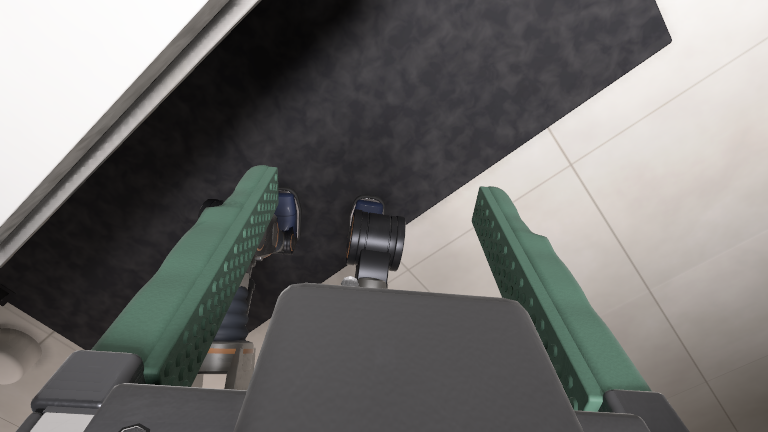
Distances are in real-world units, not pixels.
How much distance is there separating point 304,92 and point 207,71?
24.9cm

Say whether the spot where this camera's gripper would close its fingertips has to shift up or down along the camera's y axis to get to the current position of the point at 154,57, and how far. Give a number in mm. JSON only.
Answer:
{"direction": "up", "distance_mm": 115}

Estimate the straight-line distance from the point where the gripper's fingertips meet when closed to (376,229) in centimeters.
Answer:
61.2

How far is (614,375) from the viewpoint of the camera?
8.4cm

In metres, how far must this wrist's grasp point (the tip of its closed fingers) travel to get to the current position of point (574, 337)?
0.096

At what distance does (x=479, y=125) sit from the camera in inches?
44.13

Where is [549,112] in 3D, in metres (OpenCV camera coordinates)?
(0.448, -0.280, 1.105)

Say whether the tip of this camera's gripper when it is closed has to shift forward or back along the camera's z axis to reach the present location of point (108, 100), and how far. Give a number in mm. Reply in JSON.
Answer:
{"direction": "forward", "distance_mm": 164}

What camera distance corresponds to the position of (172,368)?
79 millimetres

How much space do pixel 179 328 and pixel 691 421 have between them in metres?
2.345

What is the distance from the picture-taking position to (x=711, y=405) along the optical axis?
67.80 inches

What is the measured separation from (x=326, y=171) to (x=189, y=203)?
0.431 meters

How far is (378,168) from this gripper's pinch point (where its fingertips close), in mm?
1019

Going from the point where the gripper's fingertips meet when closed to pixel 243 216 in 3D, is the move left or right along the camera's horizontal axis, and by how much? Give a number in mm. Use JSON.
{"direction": "left", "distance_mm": 41}

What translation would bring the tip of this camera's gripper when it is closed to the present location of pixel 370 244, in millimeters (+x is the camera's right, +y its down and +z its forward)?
(-23, 63, 605)

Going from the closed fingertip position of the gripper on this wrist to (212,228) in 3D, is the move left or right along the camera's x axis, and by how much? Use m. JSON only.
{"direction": "left", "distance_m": 0.046}

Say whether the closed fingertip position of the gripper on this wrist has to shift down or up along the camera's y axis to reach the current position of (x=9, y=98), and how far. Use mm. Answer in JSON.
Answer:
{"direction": "up", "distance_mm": 87}

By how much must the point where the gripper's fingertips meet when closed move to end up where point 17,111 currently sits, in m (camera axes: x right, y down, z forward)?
(-0.300, -0.077, 0.168)

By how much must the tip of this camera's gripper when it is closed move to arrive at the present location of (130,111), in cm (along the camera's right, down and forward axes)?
(-23.8, -9.0, 21.9)

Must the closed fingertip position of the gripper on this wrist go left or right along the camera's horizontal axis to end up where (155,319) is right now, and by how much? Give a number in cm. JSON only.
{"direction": "left", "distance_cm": 4.4}
